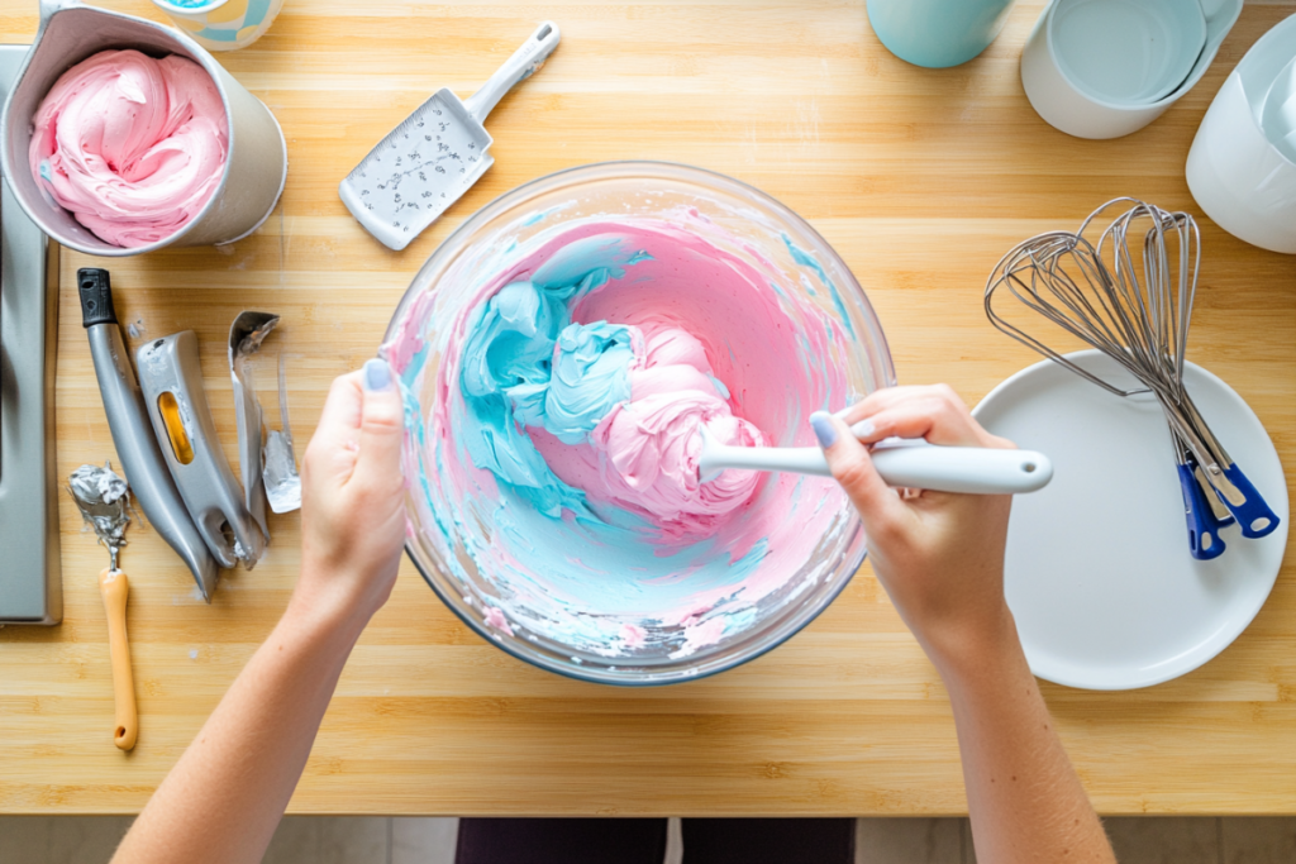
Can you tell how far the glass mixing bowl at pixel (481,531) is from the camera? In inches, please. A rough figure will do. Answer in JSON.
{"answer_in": 23}

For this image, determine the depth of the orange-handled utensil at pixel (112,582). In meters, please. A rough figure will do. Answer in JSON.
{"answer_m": 0.60}

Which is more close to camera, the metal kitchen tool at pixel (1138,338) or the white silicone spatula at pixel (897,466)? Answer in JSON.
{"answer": "white silicone spatula"}

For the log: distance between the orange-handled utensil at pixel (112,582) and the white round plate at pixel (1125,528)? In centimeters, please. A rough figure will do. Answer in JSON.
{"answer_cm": 63}

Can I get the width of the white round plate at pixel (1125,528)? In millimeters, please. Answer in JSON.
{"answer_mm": 212}

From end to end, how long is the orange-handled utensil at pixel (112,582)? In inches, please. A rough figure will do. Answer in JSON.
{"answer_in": 7}

